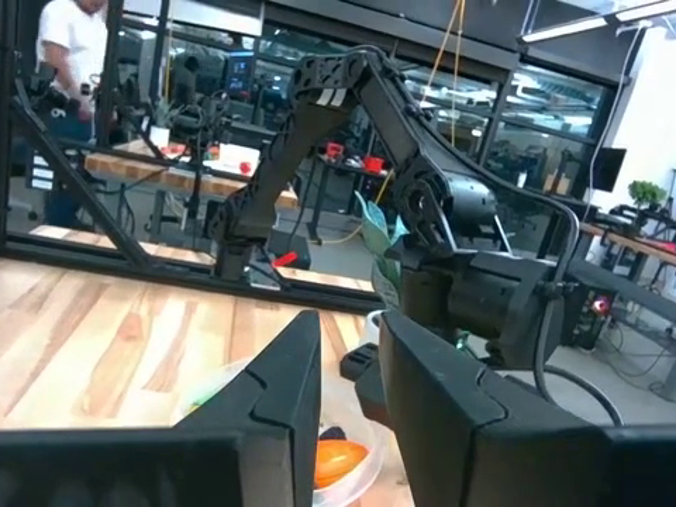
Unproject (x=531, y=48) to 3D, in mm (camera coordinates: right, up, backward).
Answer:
(1819, 1930, -4369)

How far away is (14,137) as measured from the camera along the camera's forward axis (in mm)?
638

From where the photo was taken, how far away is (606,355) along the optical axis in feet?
10.594

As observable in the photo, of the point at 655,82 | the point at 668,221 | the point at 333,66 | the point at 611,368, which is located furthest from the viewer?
the point at 655,82

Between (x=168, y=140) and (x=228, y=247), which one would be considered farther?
(x=168, y=140)

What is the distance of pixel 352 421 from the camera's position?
49.2cm

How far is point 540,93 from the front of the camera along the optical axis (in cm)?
446.4

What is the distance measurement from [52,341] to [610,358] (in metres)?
3.516

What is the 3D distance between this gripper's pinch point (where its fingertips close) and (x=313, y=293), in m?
0.684

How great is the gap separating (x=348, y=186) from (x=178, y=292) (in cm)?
382.5

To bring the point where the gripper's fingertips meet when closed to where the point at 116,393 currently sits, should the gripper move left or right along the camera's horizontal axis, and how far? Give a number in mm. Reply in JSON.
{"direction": "left", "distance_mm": 226}

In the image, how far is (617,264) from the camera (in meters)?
3.605

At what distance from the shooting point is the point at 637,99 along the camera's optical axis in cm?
416.6

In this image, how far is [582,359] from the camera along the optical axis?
306.8 cm

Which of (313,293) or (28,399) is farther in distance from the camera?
(313,293)

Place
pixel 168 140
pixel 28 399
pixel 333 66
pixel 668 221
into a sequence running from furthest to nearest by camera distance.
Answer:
pixel 668 221, pixel 168 140, pixel 333 66, pixel 28 399

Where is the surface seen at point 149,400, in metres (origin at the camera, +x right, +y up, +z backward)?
(-0.187, -0.147, -0.448)

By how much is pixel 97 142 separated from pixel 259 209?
1373 mm

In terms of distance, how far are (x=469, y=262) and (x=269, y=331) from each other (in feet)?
1.211

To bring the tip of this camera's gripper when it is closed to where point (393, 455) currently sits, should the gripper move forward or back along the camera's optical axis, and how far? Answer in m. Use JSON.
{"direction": "forward", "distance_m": 0.353}

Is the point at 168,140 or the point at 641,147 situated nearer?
the point at 168,140

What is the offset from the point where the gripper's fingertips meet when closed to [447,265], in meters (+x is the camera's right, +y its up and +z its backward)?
(0.079, 0.009, -0.255)

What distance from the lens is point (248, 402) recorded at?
6.4 cm

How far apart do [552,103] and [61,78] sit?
4235 mm

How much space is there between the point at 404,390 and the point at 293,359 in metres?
0.027

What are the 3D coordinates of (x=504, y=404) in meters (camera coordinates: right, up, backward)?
(0.024, -0.022, -0.066)

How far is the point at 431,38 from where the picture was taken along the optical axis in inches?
164.67
